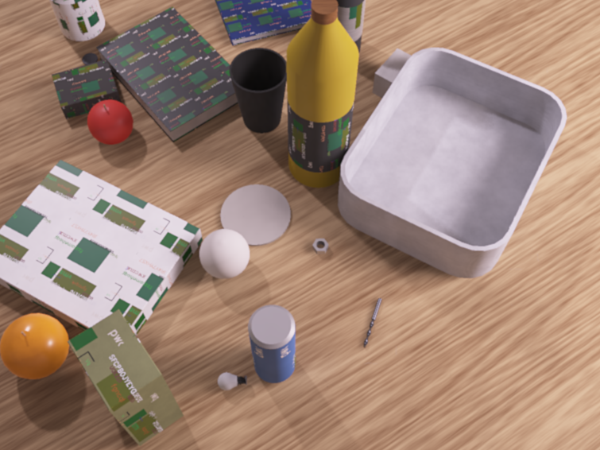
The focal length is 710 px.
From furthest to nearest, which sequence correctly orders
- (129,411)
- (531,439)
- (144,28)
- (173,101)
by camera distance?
(144,28) > (173,101) > (531,439) > (129,411)

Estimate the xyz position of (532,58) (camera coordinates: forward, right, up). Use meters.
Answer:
(1.172, 0.383, 0.274)

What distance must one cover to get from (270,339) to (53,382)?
1.015ft

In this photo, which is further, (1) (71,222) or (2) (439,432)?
(1) (71,222)

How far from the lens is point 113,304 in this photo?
0.916 metres

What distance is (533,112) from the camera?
3.525 ft

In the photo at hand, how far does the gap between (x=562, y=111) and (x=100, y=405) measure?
742 millimetres

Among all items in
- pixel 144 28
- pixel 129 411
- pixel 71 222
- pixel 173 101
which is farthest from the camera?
pixel 144 28

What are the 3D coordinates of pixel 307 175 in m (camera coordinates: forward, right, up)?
(1.024, 0.010, 0.071)

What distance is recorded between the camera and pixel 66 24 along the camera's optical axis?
1.151 m

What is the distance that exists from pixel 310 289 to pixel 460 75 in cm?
41.2

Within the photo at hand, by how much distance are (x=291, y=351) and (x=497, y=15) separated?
28.70 inches

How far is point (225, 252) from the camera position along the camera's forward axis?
3.024ft

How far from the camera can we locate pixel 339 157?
3.275 ft

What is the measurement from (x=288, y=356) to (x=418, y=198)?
33.4 centimetres

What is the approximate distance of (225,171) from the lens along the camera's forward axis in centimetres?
106.1

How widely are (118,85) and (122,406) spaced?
58.7 centimetres

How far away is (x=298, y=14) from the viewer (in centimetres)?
120.4

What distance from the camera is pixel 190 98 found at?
3.586 ft

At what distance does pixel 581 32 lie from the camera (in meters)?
1.202

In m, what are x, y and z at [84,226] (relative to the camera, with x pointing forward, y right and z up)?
(0.974, -0.294, -0.002)

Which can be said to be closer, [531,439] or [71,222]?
[531,439]
